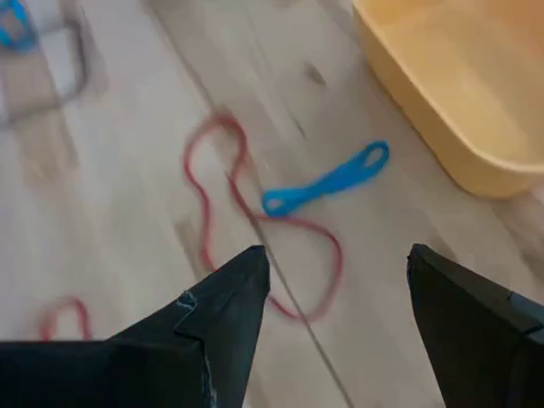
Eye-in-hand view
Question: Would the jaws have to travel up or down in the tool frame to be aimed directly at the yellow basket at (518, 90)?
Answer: up

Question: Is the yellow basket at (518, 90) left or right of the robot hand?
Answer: right

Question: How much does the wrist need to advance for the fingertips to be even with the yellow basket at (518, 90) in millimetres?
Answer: 130 millimetres

